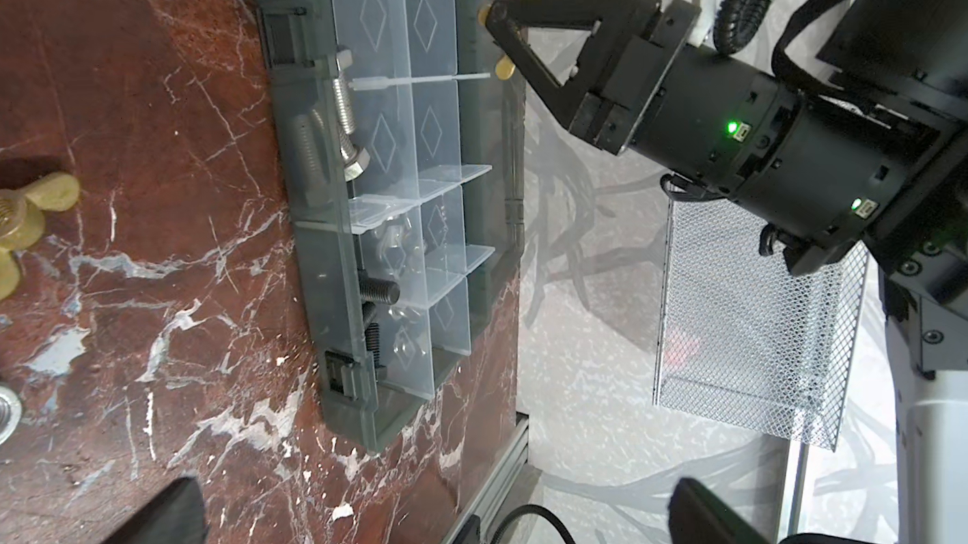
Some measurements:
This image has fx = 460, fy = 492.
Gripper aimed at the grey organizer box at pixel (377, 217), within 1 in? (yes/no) no
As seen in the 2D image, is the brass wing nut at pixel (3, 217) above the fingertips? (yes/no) yes
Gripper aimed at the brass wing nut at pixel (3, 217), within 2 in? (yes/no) no
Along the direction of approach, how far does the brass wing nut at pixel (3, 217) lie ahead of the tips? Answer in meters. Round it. 0.08
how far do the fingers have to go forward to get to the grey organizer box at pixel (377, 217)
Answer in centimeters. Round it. 19
